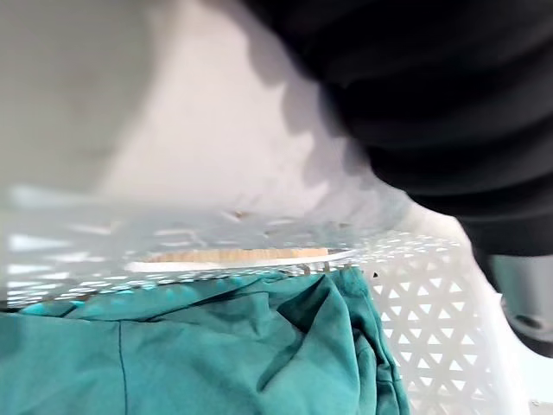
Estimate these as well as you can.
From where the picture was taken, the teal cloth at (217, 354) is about 14.1 cm away.
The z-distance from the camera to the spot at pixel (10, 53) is 3.2 cm.
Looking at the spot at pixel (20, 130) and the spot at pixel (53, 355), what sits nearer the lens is the spot at pixel (20, 130).
